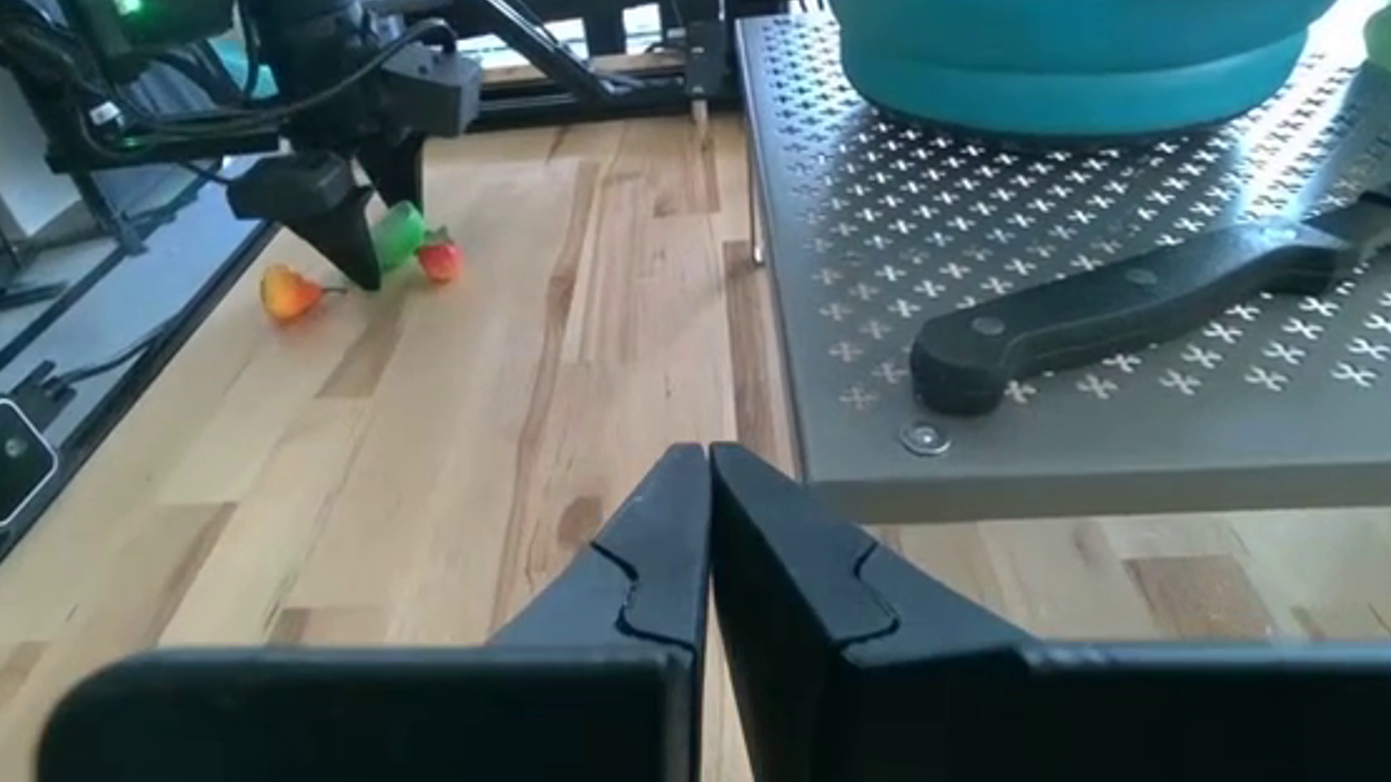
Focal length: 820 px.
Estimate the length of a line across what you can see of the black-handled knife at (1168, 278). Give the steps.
Actual span ≈ 1.9 cm
Endpoints: (1159, 249), (1186, 332)
Apparent span = √((1186 − 1159)² + (332 − 249)²) = 87 px
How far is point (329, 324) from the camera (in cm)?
46.6
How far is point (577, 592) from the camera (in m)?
0.065
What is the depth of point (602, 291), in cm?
46.4
